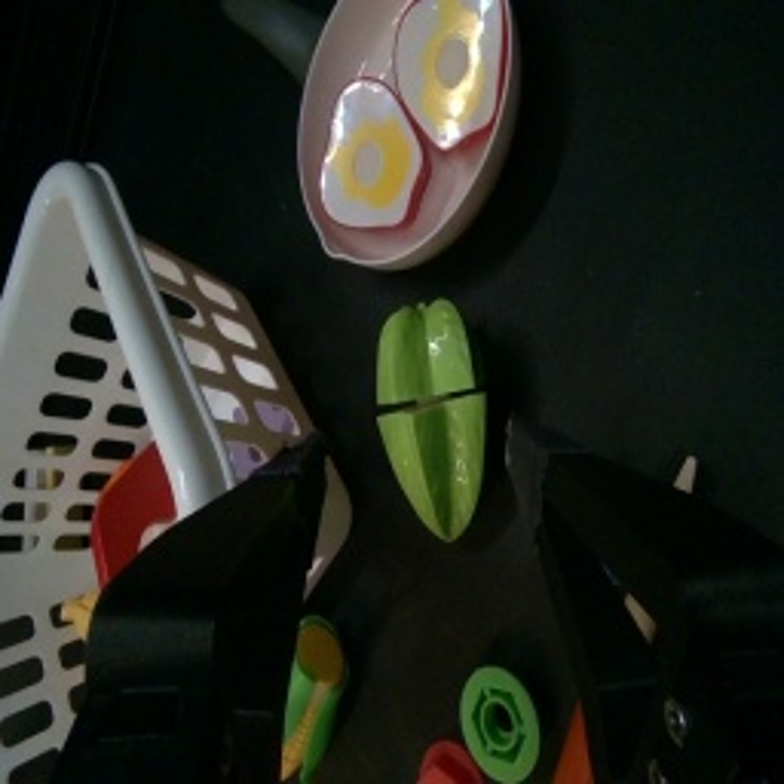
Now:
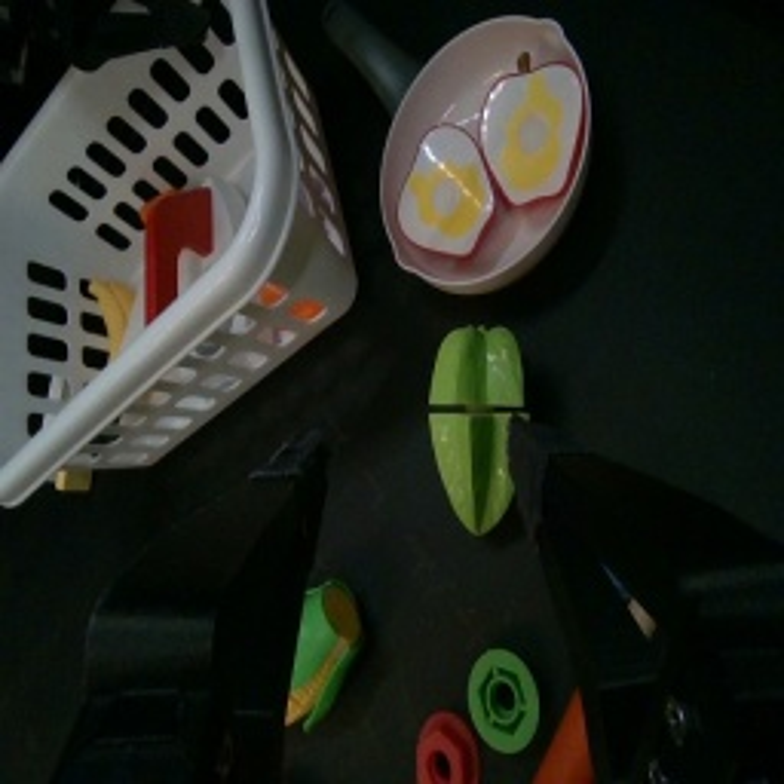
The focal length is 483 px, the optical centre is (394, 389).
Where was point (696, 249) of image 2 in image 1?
[661, 146]
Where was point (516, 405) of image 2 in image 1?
[466, 388]
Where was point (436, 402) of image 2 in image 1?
[384, 402]
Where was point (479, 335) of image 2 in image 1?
[417, 315]
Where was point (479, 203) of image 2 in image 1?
[405, 159]
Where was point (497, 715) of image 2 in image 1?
[495, 741]
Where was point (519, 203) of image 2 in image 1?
[448, 147]
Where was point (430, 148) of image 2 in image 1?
[345, 111]
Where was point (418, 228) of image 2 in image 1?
[343, 205]
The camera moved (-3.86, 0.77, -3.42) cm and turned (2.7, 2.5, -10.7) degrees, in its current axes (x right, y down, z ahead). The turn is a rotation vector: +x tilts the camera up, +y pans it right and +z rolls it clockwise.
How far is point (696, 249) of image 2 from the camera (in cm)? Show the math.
Match in image 1: (661, 146)
Lens distortion: small, but non-square pixels can throw off triangulation
Estimated depth ≈ 23.7 cm
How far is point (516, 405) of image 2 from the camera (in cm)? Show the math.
Match in image 1: (466, 388)
Lens distortion: small
With the camera's turn undone = (466, 388) rotated by (-2.7, -2.5, 10.7) degrees = (442, 422)
Parallax in x = 442 - 516 = -74 px
Pixels from centre = 442 - 394 = 48 px
Depth = (focal length * move right - pixels from centre * move ahead) / parallax = (483 * (-3.86) - 48 * (-3.42)) / (-74) = (-1864.38 - (-164.16)) / (-74) = -1700.22 / (-74) = 23.0 cm
